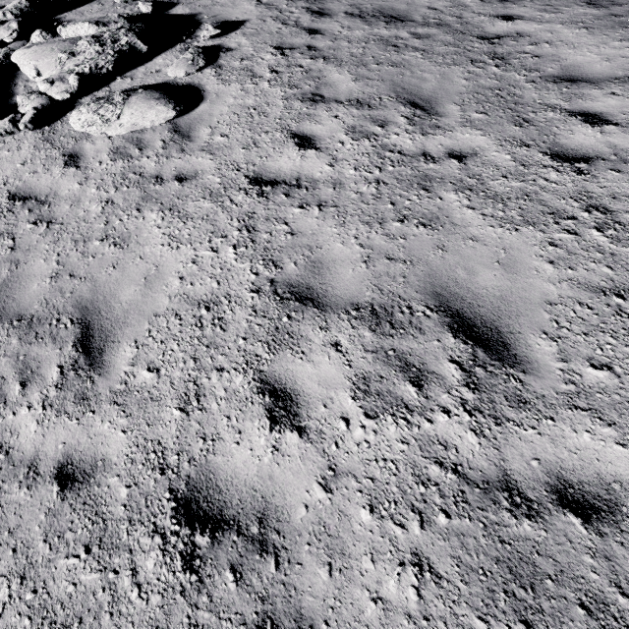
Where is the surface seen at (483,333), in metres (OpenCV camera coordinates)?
(1.57, 0.18, 2.94)

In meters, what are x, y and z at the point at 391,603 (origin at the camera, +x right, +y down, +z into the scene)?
(0.50, 1.88, 2.04)

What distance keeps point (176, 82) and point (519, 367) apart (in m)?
8.05

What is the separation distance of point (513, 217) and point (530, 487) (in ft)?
9.43

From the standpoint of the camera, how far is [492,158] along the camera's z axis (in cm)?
429

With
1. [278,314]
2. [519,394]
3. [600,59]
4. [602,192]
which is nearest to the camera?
[519,394]

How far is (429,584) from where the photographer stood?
6.79 ft

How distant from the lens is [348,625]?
6.61 ft

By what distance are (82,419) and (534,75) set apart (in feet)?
26.9

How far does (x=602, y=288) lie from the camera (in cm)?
304

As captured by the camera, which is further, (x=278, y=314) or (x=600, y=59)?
(x=600, y=59)

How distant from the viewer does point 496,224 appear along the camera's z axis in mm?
3656

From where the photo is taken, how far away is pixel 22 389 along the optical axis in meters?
3.41

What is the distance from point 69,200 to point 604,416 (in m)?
7.18

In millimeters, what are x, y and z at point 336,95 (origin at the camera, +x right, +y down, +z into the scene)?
(389, -3851, 5539)

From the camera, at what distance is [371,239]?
3.78 meters

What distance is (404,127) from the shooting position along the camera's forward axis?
4871mm

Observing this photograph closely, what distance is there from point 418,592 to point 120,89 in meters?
8.79

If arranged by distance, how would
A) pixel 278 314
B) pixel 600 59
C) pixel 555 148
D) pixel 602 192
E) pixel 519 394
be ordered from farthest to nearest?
pixel 600 59
pixel 555 148
pixel 602 192
pixel 278 314
pixel 519 394

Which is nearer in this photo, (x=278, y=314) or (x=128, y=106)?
(x=278, y=314)

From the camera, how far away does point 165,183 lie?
16.3 ft

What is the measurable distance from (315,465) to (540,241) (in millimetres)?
3308

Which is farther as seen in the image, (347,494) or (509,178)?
(509,178)
